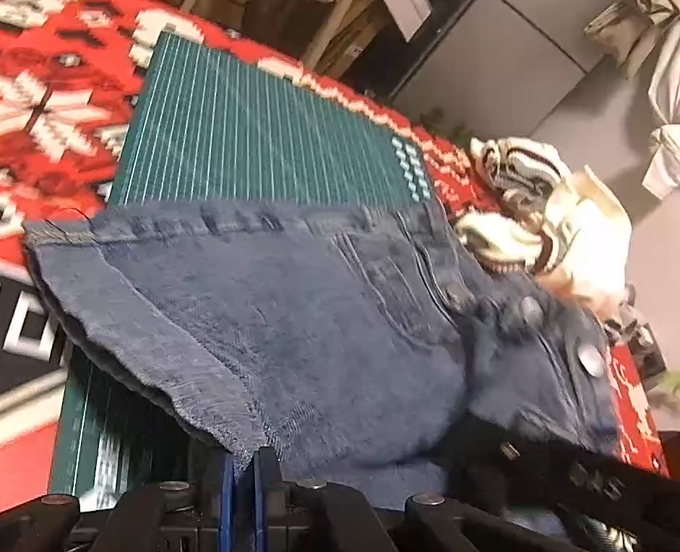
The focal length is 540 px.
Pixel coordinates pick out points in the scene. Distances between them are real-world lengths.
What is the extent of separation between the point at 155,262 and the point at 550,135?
6.156ft

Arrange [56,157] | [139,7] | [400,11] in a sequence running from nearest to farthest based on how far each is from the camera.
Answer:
[56,157] < [139,7] < [400,11]

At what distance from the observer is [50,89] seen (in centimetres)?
32.3

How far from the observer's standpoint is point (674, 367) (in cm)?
125.4

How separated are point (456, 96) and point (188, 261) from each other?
163.5 cm

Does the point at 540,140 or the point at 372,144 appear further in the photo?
the point at 540,140

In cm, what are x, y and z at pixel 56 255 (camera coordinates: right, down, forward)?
(-13.5, -1.3, 23.5)

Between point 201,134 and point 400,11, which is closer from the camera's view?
point 201,134

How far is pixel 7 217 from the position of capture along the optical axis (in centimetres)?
24.5

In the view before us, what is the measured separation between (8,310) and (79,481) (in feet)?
0.293

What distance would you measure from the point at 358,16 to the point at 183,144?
4.668 feet

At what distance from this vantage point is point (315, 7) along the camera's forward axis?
1.464 metres

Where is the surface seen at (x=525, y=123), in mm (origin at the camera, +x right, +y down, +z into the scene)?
(681, -556, 1817)

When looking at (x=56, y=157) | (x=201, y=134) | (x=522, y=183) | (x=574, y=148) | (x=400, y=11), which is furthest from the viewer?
(x=574, y=148)

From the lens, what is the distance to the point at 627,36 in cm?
139.5

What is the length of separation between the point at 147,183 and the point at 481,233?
0.307 m

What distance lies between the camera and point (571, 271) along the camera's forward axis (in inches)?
19.21

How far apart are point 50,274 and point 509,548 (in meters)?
0.223

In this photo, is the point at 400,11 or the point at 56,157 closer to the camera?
the point at 56,157

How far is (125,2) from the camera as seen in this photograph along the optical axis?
1.508 feet

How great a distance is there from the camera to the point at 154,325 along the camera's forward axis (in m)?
0.217

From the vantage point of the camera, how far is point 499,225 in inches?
20.22

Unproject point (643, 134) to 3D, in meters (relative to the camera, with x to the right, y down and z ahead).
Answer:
(0.986, -0.470, 1.493)
